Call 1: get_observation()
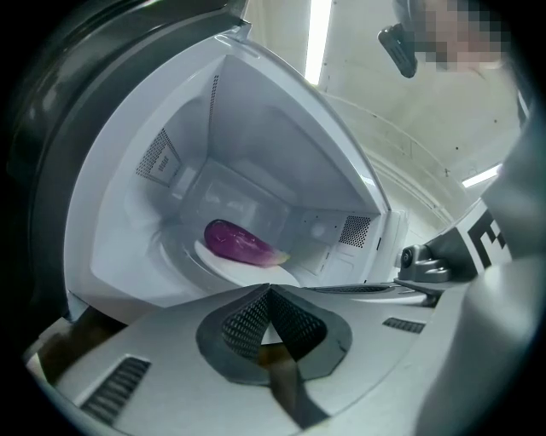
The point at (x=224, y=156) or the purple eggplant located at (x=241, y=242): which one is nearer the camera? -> That's the purple eggplant located at (x=241, y=242).
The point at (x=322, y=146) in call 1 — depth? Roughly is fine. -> The camera is 0.12 meters from the point at (x=322, y=146) in call 1.
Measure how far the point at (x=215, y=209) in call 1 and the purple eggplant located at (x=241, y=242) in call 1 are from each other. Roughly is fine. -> Best guess: 0.19 meters.
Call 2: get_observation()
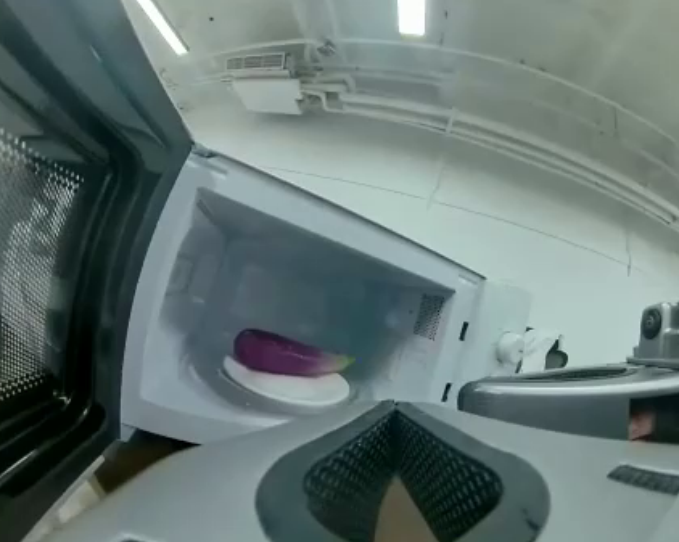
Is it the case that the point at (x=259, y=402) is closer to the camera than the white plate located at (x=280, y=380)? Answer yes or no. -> Yes.
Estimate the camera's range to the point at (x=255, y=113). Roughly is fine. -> The camera is 3.24 meters from the point at (x=255, y=113).
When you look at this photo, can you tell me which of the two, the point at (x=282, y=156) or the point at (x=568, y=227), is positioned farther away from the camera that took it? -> The point at (x=282, y=156) lies farther out.
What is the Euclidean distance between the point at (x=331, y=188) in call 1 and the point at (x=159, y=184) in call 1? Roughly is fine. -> Looks like 0.27 meters.
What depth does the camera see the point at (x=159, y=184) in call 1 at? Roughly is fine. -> Its depth is about 0.15 meters.
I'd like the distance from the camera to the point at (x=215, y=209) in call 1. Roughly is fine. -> It's about 0.31 meters away.
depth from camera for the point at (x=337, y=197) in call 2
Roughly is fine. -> Close to 2.55 meters.
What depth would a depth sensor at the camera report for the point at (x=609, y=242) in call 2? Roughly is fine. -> Roughly 1.60 meters from the viewpoint.
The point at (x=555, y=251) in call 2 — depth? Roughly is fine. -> 1.78 meters or so.
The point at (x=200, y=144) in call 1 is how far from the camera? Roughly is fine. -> Depth: 0.18 meters.
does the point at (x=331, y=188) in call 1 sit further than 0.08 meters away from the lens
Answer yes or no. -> Yes.
